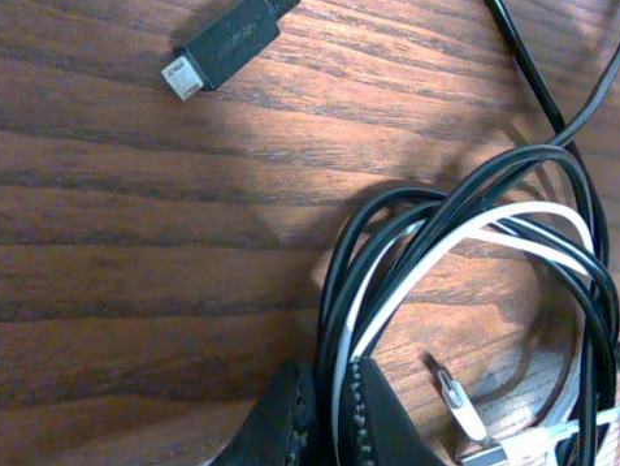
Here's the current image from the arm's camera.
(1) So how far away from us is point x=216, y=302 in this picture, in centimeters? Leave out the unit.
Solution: 9.3
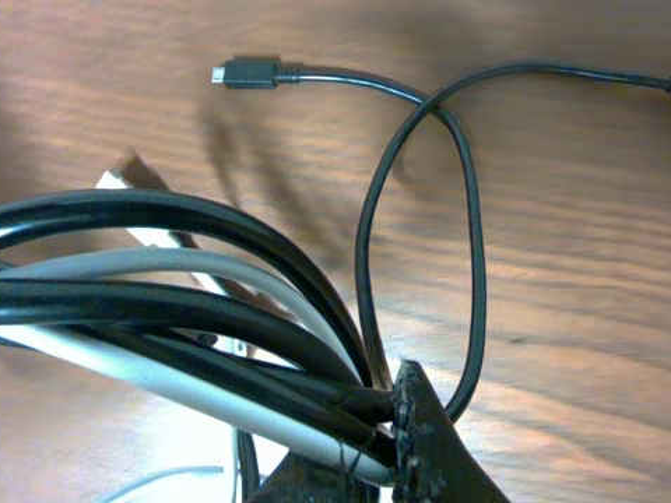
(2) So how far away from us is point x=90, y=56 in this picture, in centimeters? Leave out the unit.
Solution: 20.3
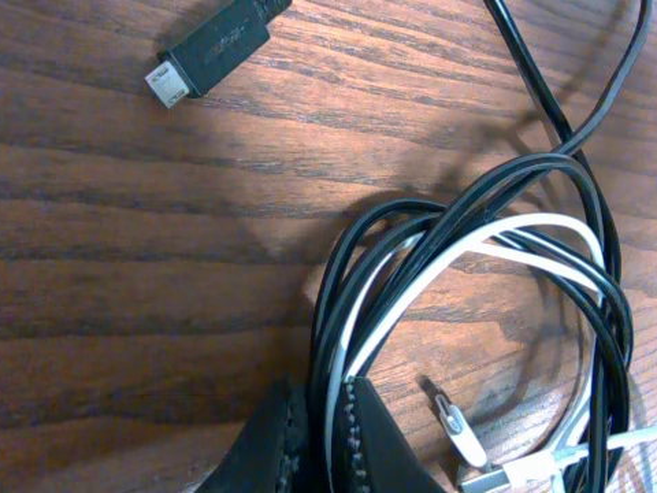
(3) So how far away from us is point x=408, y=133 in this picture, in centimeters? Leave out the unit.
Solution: 12.2
